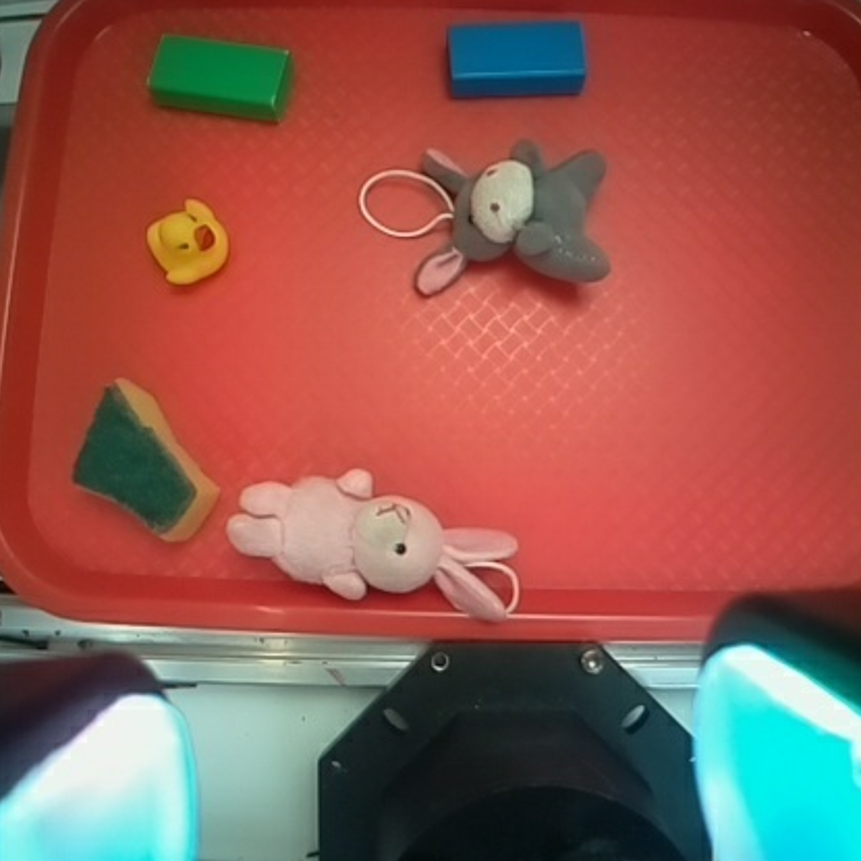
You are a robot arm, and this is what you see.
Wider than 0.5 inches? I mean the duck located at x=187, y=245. Yes
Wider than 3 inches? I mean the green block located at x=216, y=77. No
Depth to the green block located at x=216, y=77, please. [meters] 0.299 meters
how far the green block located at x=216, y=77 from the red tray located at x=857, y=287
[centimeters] 30.3 centimeters
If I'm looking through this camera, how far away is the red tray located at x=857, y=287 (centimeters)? 30.1 centimeters
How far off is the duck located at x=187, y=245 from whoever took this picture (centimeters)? 28.4 centimeters
